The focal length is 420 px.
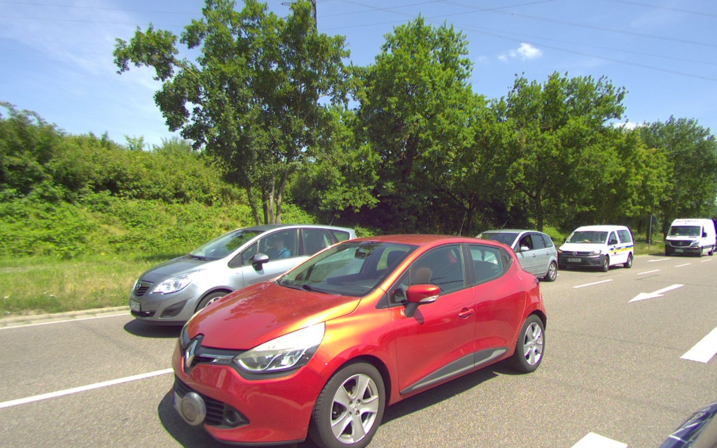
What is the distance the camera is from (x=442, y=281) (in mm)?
5070

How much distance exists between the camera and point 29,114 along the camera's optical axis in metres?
16.3

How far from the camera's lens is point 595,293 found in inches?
406

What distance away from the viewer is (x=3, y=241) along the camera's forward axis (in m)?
13.3

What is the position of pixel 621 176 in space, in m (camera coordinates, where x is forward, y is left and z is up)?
(30.00, -18.50, 3.23)

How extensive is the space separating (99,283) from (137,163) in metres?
15.6

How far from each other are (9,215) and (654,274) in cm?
2335

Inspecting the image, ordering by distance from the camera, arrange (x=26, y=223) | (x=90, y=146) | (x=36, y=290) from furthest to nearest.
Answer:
(x=90, y=146)
(x=26, y=223)
(x=36, y=290)

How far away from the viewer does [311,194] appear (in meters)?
28.0

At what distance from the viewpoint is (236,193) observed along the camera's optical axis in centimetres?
2403

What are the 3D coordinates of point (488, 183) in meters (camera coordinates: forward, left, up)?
(29.82, -9.21, 2.77)

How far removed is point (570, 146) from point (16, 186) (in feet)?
83.8

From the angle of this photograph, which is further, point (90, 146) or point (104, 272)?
point (90, 146)

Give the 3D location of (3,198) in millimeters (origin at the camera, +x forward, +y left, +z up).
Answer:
(15729, 13697, 959)

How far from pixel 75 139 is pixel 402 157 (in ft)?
62.5

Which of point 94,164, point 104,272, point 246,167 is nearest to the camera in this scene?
point 104,272

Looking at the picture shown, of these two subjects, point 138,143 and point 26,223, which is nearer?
point 26,223

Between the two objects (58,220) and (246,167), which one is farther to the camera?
(58,220)

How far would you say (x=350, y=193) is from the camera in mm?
24405

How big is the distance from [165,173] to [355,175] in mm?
10607

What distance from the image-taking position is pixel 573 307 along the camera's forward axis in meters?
8.23

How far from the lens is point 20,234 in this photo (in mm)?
13644

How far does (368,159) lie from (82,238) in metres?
14.9
